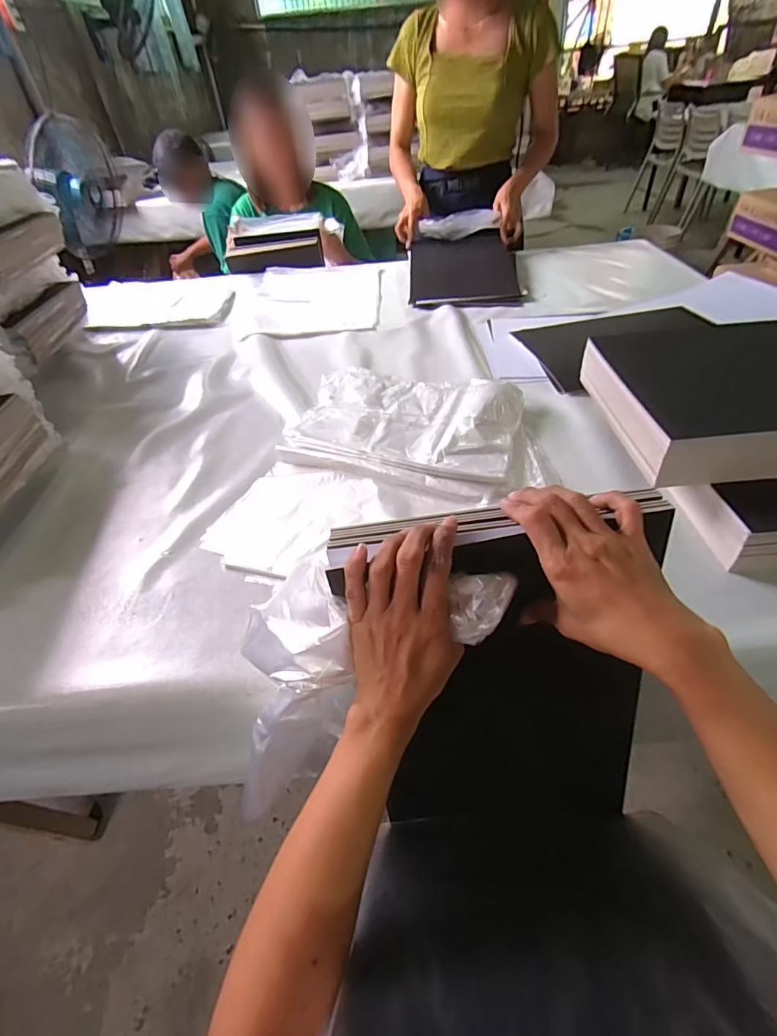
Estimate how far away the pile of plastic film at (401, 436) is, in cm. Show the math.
Opposite edges: (286, 426), (557, 479)
Real span ≈ 41.7 cm
Span in pixels = √((557 − 286)² + (479 − 426)²) = 276 px
Focal length ≈ 470 px
Depth = focal length × real span / span in pixels = 470 × 41.7 / 276 = 71.0 cm
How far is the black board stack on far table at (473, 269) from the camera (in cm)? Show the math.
Opposite edges: (409, 269), (517, 269)
Real span ≈ 26.6 cm
Span in pixels = 517 − 409 = 108 px
Depth = focal length × real span / span in pixels = 470 × 26.6 / 108 = 115.8 cm
